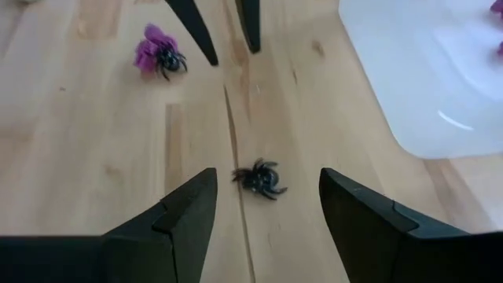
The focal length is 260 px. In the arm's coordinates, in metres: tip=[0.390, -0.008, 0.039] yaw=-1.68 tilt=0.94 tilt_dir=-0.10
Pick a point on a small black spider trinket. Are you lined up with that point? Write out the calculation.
Small black spider trinket: pixel (259, 179)
Going straight down, the gripper lands at: (267, 215)
Offset right in the picture: about -0.004 m
Offset up in the picture: about 0.021 m
Picture right, in the arm's axes = (cos(yaw), sin(yaw)) = (cos(-1.68), sin(-1.68)) = (-0.109, -0.994)
Picture up, in the arm's axes = (-sin(yaw), cos(yaw)) = (0.994, -0.109)
Move = offset right * picture right + offset up * picture up = -0.004 * (-0.109, -0.994) + 0.021 * (0.994, -0.109) = (0.021, 0.002) m
Target = tip + move = (0.390, -0.008) + (0.021, 0.002) = (0.411, -0.006) m
Length of the move = sqrt(0.021^2 + 0.002^2) = 0.021 m
Lined up (within 0.02 m)? 0.021 >= 0.02, so no
